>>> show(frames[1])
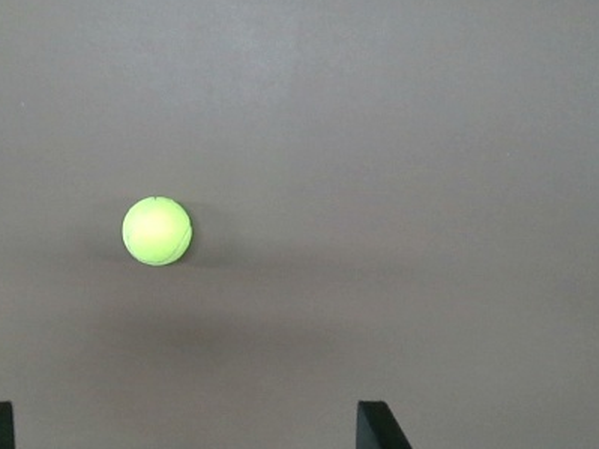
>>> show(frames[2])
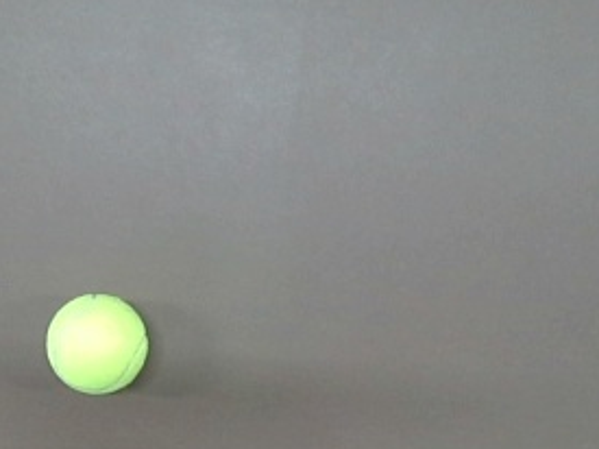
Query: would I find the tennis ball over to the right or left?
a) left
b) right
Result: a
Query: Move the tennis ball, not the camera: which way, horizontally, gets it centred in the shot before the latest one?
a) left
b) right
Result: b
